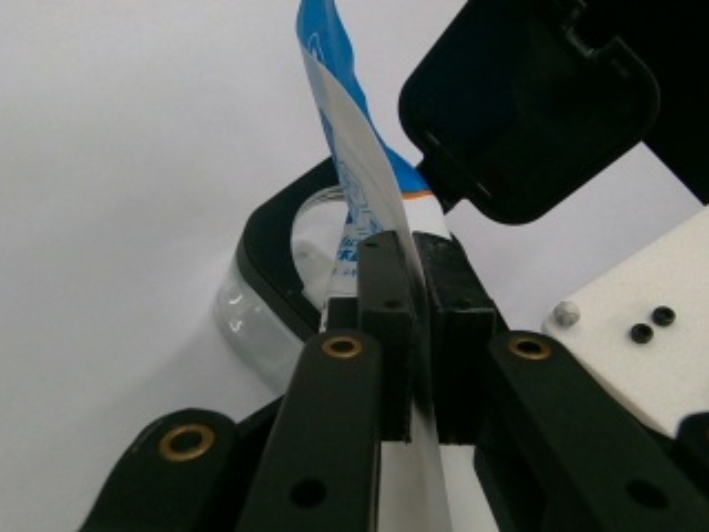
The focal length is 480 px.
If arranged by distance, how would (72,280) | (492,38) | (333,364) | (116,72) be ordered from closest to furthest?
1. (333,364)
2. (492,38)
3. (72,280)
4. (116,72)

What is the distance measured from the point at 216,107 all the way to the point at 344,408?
25.1 centimetres

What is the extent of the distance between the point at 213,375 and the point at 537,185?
0.516 feet

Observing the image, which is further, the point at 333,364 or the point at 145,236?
the point at 145,236

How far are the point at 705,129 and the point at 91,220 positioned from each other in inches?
28.67

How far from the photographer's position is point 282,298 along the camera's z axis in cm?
15.6

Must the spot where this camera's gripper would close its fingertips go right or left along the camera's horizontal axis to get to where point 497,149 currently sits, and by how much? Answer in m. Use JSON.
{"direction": "right", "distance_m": 0.043}

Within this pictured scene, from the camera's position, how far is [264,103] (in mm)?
289

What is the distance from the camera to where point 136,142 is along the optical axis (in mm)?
247

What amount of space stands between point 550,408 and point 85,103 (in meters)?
0.27

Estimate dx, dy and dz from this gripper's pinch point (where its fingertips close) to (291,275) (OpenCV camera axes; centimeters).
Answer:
(-3.1, 0.1, 4.8)

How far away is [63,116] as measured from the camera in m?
0.24

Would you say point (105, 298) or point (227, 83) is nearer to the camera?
point (105, 298)

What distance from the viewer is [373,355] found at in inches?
2.87

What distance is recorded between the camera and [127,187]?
0.773ft

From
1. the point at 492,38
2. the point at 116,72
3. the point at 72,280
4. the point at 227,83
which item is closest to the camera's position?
the point at 492,38

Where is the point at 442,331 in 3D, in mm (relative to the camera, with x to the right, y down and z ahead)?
(15, 11, 80)

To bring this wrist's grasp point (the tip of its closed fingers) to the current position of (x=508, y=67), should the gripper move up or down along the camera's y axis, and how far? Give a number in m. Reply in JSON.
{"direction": "up", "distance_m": 0.070}

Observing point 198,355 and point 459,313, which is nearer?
point 459,313

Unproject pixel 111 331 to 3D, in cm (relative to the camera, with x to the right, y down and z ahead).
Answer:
(-10.4, 2.8, 20.7)

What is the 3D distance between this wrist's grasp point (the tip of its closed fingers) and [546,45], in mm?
100

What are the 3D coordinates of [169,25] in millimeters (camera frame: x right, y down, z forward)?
(-110, -143, 285)

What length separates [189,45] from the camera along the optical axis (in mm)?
285

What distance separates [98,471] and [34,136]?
0.514 ft

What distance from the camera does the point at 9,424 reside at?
0.18 meters

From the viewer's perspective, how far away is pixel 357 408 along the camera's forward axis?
0.06 meters

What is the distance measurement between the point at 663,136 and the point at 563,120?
62.5 cm
